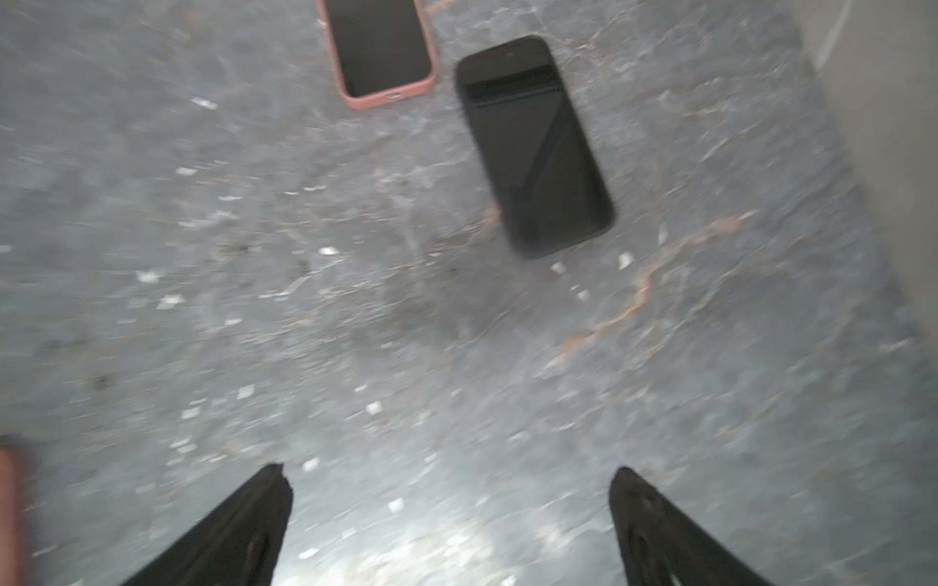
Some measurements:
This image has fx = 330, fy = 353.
gripper move toward the dark phone case near 532,253 (millimetres; count right and up and forward as positive) = (+54, +9, +154)
jaw alignment to the pink case near 418,88 (millimetres; use signs: + is right and up) = (-27, +106)
end effector approach distance the pink case near 418,88 (millimetres) = 219
